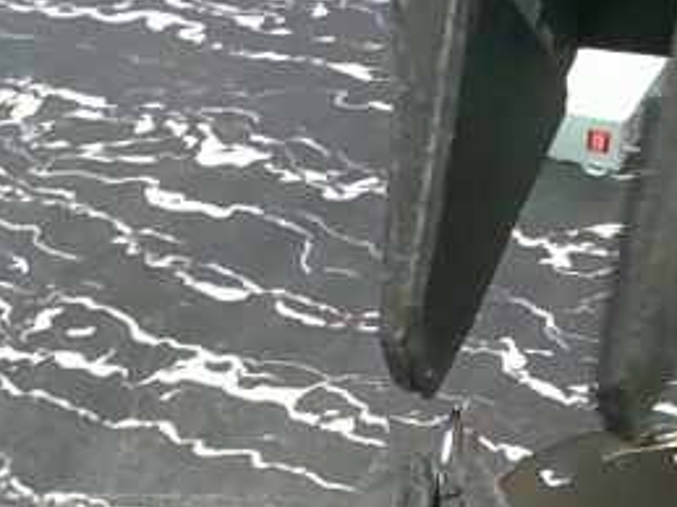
Question: From where this photo was taken, how far away is the surface at (330, 61)?
Options: 6.46 m | 3.13 m | 1.52 m | 0.74 m
Answer: 0.74 m

Question: I want to know how far the surface at (210, 369) is from the camera.
Options: 0.28 m | 0.48 m
Answer: 0.48 m

Question: Now find how far the surface at (210, 369) is from the surface at (550, 288).
Options: 0.09 m | 0.16 m
Answer: 0.16 m

Question: Let me know the depth of the surface at (607, 79).
Options: 0.91 m | 0.43 m | 0.63 m | 1.32 m
Answer: 0.63 m

Question: How far is the surface at (231, 113) from me, looking through this camera?
Options: 0.68 m | 1.18 m
Answer: 0.68 m

Question: i need the depth for the surface at (550, 288)
Options: 0.29 m | 0.51 m
Answer: 0.51 m

